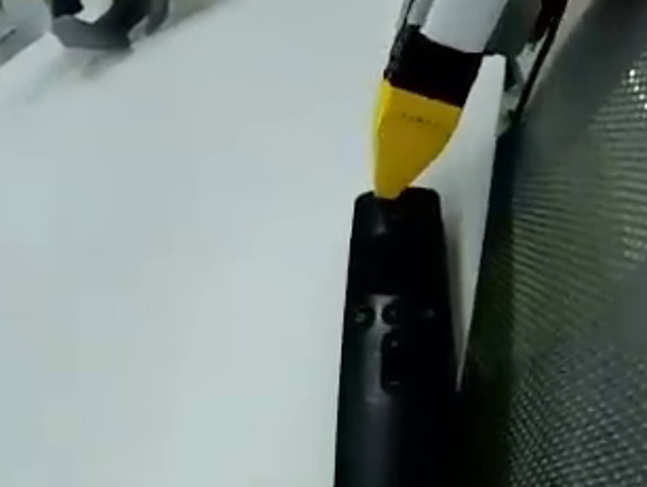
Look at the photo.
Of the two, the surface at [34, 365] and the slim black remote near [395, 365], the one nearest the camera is the slim black remote near [395, 365].
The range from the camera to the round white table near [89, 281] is two hundred twelve millimetres.
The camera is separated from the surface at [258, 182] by two hundred thirty-six millimetres.
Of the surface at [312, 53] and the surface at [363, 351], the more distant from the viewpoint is the surface at [312, 53].
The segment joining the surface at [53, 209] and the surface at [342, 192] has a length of two hundred seven millimetres.
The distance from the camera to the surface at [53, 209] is two hundred seventy millimetres.
